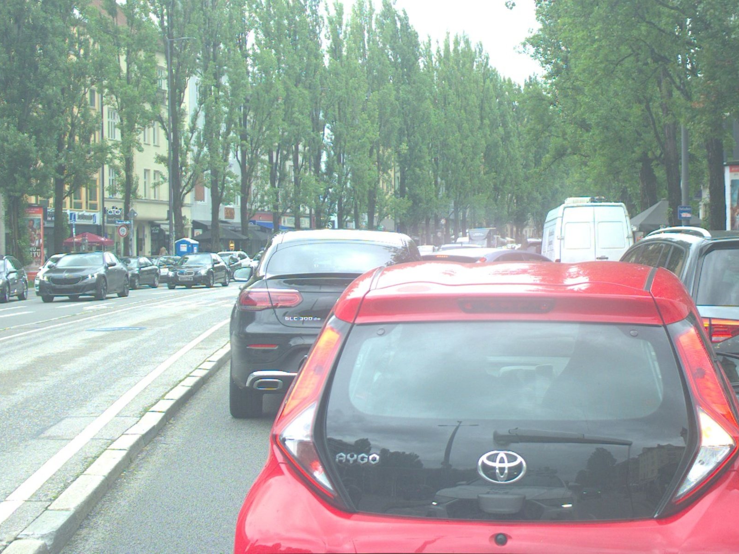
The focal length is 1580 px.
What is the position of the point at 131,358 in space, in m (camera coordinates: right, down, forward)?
(-2.87, 0.98, 19.08)

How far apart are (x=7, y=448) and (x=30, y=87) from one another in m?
65.4

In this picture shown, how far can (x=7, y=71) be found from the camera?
74293mm

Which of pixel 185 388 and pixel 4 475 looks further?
pixel 185 388

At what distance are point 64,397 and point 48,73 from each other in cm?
6312

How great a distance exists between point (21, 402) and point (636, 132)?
41.0 metres

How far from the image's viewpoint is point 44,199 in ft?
248

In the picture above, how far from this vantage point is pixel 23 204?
248 feet

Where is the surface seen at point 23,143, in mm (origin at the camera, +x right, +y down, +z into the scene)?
(-15760, -6028, 72203)

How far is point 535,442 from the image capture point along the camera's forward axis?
519 centimetres

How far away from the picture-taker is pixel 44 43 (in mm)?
74611

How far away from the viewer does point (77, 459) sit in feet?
33.7

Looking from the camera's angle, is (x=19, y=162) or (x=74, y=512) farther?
(x=19, y=162)

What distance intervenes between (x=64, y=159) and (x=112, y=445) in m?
65.5

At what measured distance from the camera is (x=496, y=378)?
18.1ft

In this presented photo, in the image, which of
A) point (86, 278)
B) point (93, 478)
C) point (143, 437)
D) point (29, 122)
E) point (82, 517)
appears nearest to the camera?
point (82, 517)

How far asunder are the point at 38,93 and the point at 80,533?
229ft

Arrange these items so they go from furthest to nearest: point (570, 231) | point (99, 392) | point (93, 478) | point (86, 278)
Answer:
point (86, 278) → point (570, 231) → point (99, 392) → point (93, 478)

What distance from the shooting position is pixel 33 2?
74.9m

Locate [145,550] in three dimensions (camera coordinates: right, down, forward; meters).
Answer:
(-1.11, 1.34, 7.84)

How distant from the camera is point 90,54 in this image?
3135 inches

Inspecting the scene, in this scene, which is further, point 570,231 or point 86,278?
point 86,278

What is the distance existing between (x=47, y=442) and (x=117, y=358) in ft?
25.9
